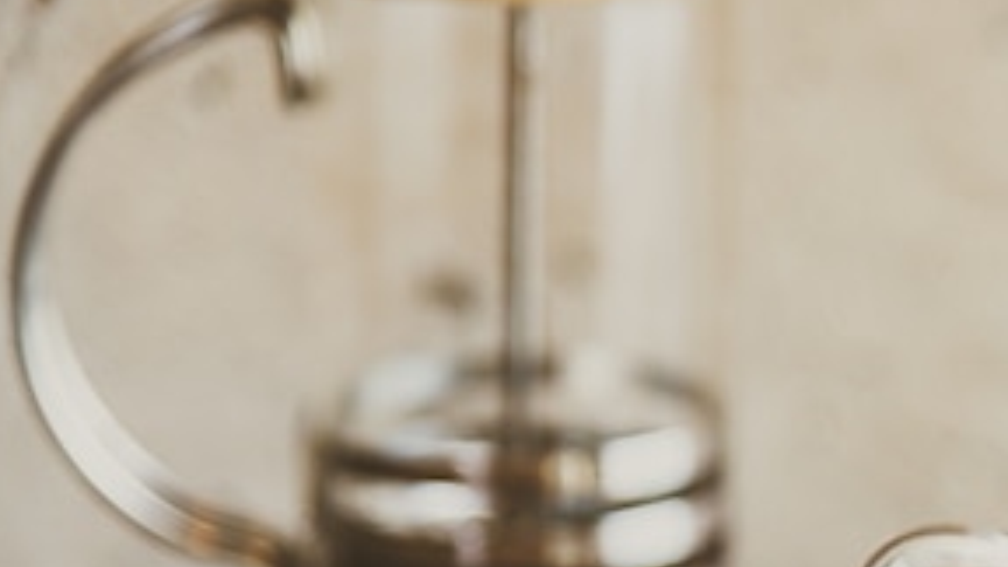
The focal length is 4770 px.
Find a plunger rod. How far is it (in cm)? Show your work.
Position in the image: (523, 211)
Opposite edges: (516, 432), (523, 5)
Size in the image = √((523 − 516)² + (432 − 5)²) = 427 px
Actual size ≈ 6.9 cm
Distance = focal length × actual size ÷ size in the image = 4770 × 6.9 ÷ 427 = 77.1 cm
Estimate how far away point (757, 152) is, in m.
0.864
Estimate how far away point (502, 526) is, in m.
0.756
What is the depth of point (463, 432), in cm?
77.5
